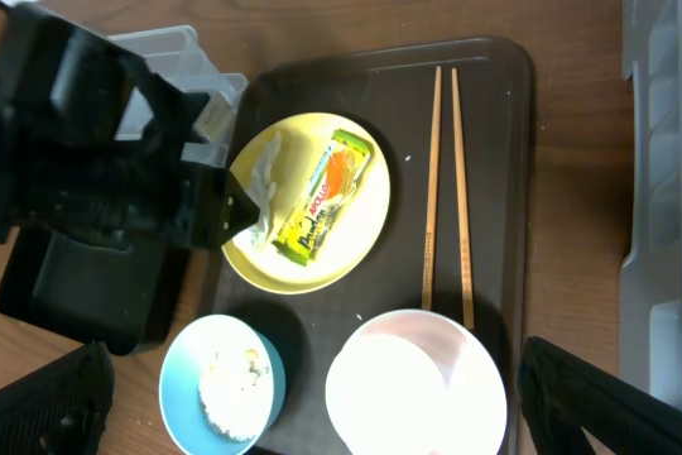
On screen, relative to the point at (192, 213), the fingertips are lower.
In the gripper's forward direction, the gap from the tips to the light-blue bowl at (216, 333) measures 23.9 centimeters.
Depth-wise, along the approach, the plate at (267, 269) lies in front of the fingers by 28.4 centimeters.
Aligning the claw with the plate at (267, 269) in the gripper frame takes 4.2 centimeters to the left and 14.0 centimeters down.
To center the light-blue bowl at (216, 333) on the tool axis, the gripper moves 8.7 centimeters to the left and 18.3 centimeters down.
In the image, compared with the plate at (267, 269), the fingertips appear lower.
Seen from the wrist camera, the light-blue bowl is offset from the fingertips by 8.7 centimeters to the left.
